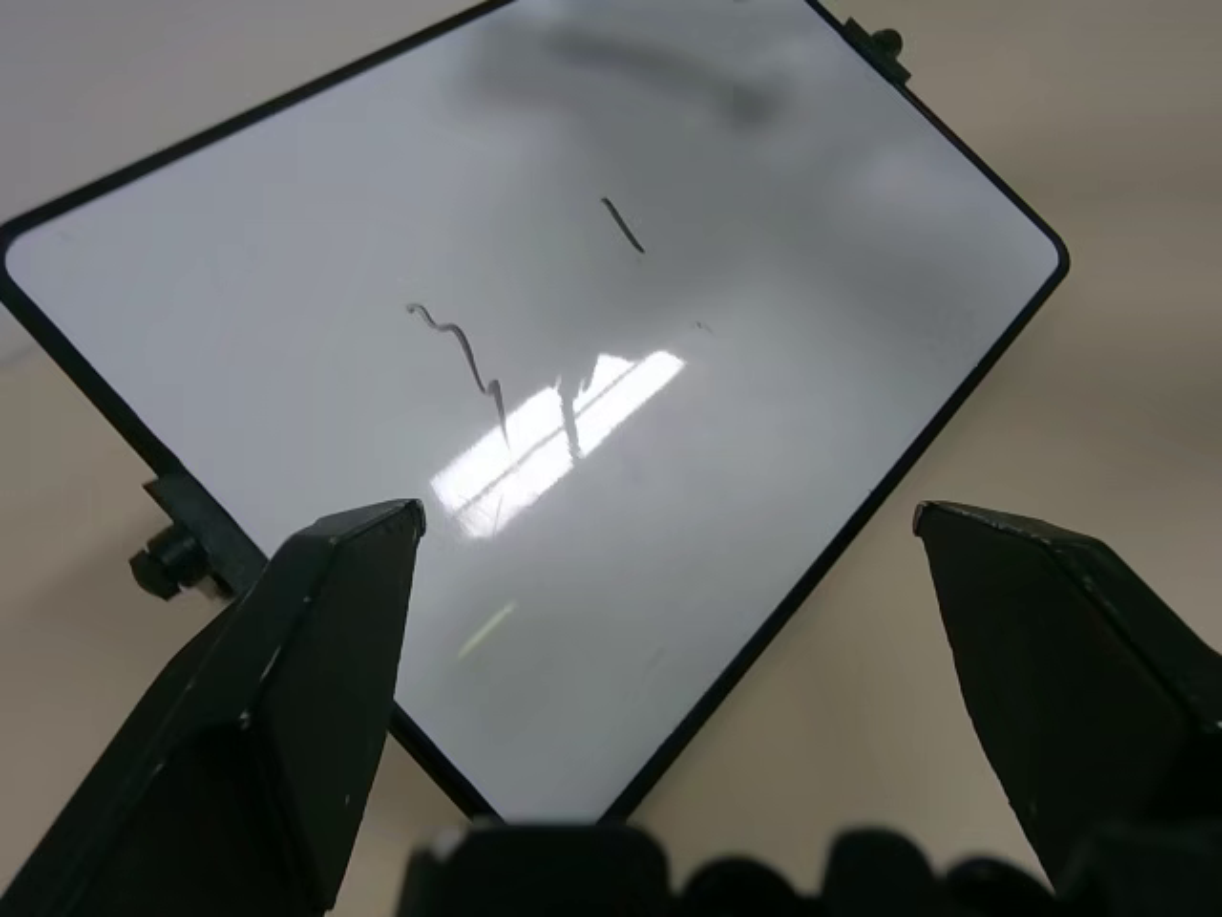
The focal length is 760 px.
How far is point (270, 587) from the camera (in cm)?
7.0
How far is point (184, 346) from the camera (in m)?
0.179
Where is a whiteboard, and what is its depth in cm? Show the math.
Position in the image: (718, 262)
Edge pixels: (348, 77), (813, 563)
Apparent size = √((813 - 348)² + (563 - 77)²) = 673 px
Actual size ≈ 19.1 cm
Depth = focal length · actual size / apparent size = 760 · 19.1 / 673 = 21.6 cm
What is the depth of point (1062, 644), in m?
0.073
